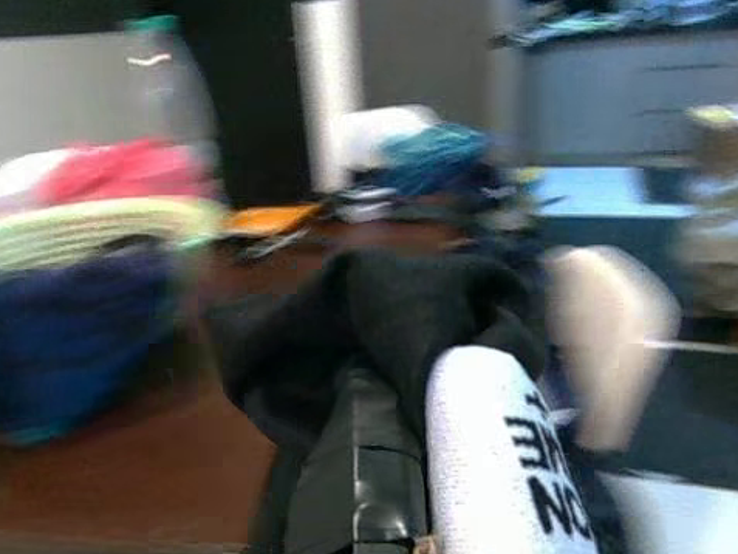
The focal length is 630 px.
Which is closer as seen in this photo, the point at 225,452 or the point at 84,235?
the point at 225,452

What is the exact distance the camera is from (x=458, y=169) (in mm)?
1272

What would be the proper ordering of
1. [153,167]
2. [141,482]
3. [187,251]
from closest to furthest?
[141,482] < [187,251] < [153,167]

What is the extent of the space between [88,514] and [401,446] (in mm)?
308

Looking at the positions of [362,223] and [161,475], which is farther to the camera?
[362,223]

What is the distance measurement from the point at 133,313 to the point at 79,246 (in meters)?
0.242

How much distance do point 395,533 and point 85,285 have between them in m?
0.362

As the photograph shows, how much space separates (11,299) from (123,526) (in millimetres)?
146

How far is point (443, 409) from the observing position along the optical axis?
0.070m

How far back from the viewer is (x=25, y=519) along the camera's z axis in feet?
1.049

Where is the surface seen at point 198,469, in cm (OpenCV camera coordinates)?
(-9.4, 10.7, 34.3)

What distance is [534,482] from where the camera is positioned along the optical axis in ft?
0.207

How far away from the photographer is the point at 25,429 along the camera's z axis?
1.222ft

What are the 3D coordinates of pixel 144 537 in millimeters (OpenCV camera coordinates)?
(-110, 128, 302)

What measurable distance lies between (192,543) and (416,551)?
0.884ft

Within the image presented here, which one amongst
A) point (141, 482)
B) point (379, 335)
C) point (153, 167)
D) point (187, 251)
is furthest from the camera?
point (153, 167)

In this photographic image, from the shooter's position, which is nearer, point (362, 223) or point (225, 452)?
point (225, 452)

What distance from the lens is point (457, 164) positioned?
1274 millimetres

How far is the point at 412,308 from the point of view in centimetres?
8.9

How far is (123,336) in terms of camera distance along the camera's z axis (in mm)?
405

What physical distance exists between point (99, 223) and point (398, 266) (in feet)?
1.874

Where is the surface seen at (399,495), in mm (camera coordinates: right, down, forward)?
(3, 23, 65)

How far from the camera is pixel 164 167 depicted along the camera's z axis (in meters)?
0.703
